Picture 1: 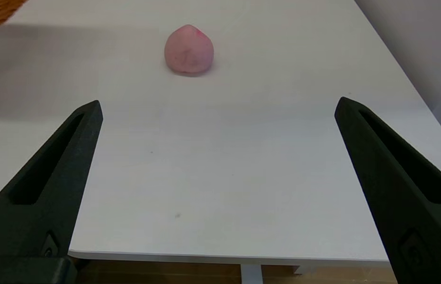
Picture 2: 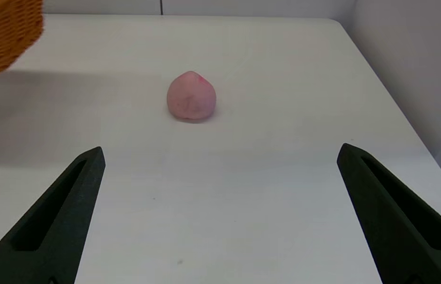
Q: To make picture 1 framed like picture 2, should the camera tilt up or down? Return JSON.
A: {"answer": "up"}
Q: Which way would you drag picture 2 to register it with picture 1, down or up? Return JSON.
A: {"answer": "up"}
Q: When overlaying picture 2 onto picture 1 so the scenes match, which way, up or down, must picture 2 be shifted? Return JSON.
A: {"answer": "up"}
